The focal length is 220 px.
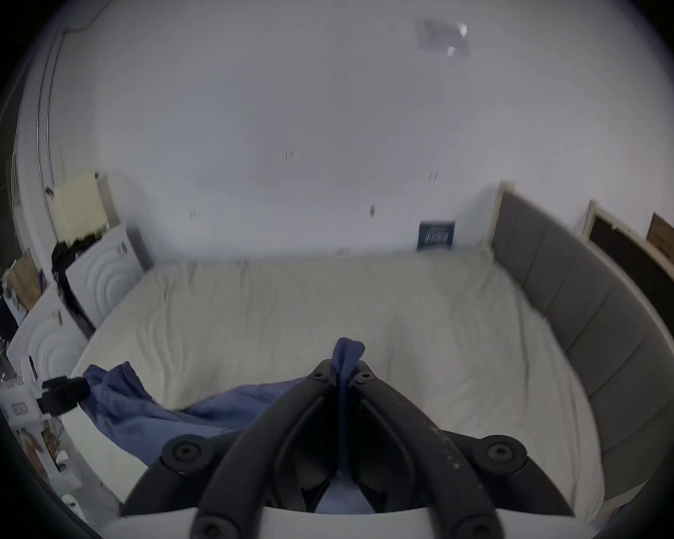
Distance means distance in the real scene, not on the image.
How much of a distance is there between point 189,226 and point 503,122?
67.00 inches

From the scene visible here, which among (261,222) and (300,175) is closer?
(300,175)

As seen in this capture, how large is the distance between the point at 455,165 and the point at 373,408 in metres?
1.00

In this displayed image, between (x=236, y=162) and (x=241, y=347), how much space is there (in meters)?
0.81

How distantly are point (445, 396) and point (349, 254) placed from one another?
2.589 feet

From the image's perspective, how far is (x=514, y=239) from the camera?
0.65 metres

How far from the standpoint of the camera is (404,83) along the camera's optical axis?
2.057 feet

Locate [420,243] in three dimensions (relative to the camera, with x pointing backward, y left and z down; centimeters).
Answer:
(-100.7, -40.5, -12.7)

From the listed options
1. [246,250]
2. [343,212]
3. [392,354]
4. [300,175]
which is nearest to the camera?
[392,354]

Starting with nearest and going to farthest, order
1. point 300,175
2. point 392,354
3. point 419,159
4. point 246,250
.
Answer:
point 392,354
point 419,159
point 300,175
point 246,250

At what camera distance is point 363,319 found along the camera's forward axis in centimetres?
65.6

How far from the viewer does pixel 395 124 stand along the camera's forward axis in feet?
2.40

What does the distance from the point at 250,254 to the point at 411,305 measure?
0.88 metres

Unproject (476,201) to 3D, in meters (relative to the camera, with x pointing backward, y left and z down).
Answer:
(-0.851, -0.649, -0.319)

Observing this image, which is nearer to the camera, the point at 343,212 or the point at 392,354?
the point at 392,354

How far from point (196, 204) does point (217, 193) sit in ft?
0.56

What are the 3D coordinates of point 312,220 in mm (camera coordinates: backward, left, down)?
(-1007, 117, -231)

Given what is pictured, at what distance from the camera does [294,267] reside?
0.95 metres

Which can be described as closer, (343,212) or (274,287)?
(274,287)

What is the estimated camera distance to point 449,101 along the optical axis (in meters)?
0.63

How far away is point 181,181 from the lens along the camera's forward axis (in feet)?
3.09

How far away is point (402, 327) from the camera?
1.992 ft

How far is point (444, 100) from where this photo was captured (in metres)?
0.64
